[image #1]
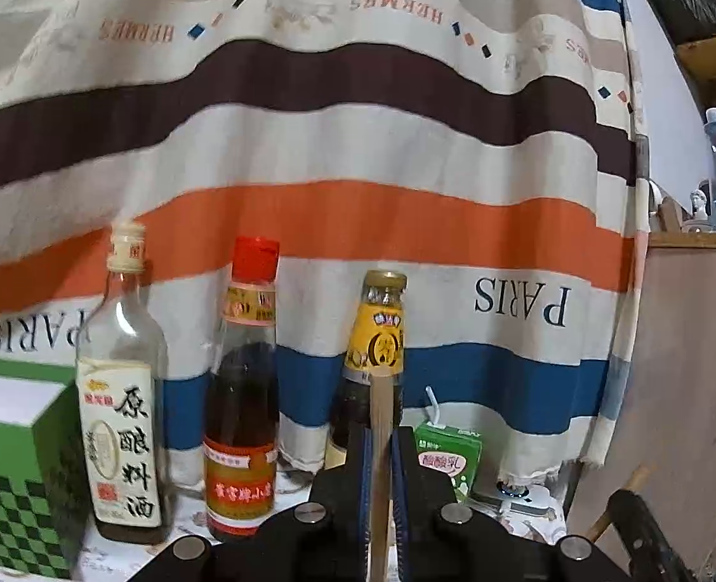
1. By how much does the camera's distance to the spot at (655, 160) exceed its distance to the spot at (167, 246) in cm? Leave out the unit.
7.4
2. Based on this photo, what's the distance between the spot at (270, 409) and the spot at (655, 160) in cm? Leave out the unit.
49.6
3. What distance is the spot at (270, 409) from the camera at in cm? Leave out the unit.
28.7
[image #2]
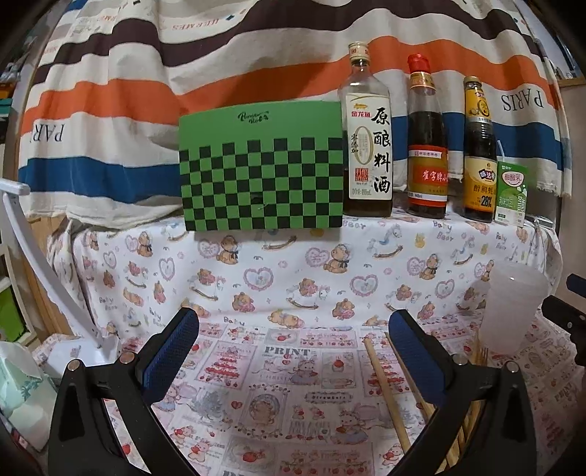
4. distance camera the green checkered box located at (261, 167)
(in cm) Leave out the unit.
21.2
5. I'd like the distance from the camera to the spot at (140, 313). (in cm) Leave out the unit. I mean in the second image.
30.5
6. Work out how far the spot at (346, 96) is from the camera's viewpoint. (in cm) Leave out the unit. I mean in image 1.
29.3
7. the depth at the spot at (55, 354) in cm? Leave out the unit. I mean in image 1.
28.1
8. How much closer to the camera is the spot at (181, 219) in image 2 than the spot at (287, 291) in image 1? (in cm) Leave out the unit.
4.3
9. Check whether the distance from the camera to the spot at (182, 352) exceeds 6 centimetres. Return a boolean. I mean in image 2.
true
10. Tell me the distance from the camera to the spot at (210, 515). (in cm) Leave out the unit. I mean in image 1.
27.5
